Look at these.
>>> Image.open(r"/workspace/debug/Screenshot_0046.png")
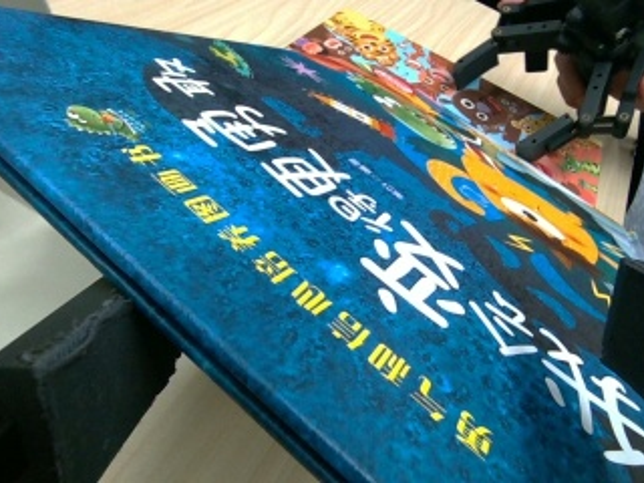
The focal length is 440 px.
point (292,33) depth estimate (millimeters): 408
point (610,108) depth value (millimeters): 419
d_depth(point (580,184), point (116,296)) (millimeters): 240
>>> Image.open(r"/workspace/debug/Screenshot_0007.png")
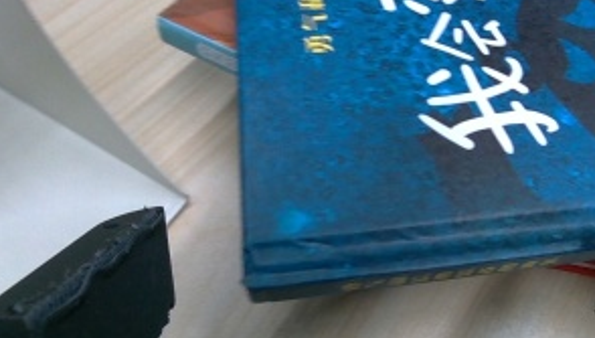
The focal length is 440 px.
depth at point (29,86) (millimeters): 155
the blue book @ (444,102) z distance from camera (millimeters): 103
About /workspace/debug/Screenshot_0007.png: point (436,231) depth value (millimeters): 93
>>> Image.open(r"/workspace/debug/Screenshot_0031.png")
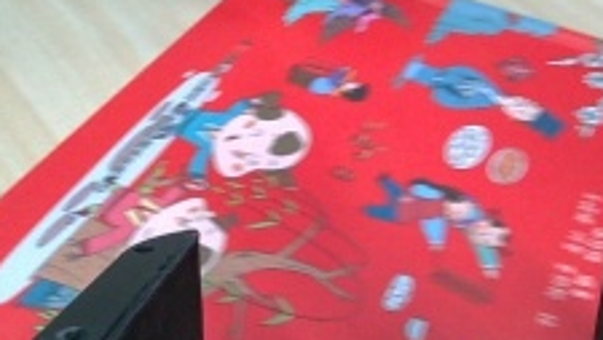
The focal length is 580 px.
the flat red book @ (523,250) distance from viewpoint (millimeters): 136
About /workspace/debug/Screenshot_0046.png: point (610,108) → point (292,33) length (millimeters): 324
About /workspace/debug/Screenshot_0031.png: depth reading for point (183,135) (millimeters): 167
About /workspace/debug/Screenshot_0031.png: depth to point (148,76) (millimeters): 185
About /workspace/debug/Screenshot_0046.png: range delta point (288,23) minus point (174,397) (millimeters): 215
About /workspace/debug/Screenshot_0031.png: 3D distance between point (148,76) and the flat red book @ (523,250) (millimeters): 121
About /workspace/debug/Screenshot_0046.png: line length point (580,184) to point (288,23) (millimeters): 299
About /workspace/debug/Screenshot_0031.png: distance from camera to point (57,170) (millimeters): 162
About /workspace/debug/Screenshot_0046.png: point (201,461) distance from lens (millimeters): 189
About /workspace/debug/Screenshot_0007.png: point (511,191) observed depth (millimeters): 89
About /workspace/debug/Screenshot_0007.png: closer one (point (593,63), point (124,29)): point (593,63)
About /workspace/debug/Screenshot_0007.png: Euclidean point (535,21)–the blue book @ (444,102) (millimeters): 55
